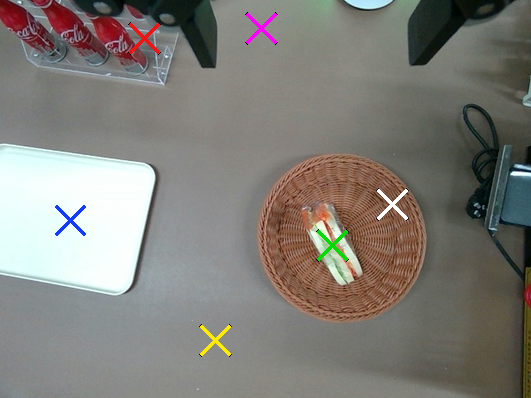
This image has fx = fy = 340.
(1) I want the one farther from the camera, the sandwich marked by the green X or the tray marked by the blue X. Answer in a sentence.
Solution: Between the sandwich marked by the green X and the tray marked by the blue X, the object deeper in the scene is the tray.
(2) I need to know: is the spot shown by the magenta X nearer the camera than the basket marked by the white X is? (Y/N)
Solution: N
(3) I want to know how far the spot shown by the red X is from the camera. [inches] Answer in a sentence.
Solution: Looking through the camera, the spot shown by the red X is about 29.0 in away.
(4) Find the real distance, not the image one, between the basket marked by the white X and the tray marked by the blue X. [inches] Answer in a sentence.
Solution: The distance of the basket marked by the white X from the tray marked by the blue X is about 25.1 in.
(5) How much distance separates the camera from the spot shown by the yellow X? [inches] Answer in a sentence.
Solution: The distance between the lens and the spot shown by the yellow X is 24.6 in.
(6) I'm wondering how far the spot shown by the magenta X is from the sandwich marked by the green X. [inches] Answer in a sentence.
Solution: As the crow flies, the sandwich marked by the green X to the spot shown by the magenta X is 19.5 in.
